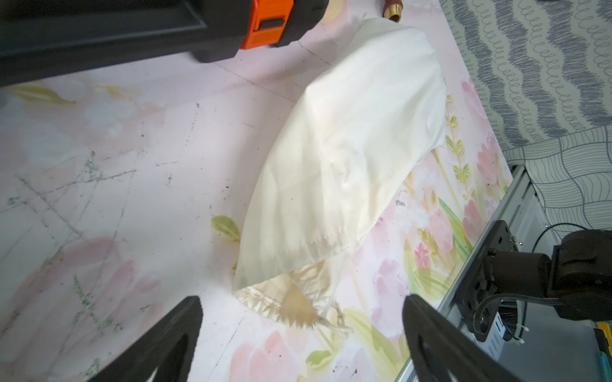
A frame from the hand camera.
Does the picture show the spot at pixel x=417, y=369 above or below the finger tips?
below
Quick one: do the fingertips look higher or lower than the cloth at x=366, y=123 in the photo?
lower
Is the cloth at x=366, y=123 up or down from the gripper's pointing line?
up
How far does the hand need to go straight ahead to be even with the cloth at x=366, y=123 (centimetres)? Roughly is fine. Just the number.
13
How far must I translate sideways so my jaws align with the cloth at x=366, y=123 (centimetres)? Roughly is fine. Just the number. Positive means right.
+6
